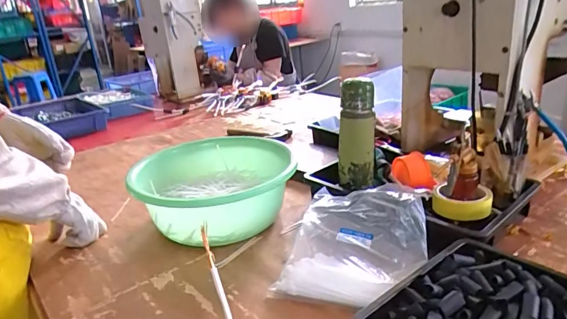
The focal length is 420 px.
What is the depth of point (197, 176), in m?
0.767
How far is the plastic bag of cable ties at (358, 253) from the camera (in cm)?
66.2
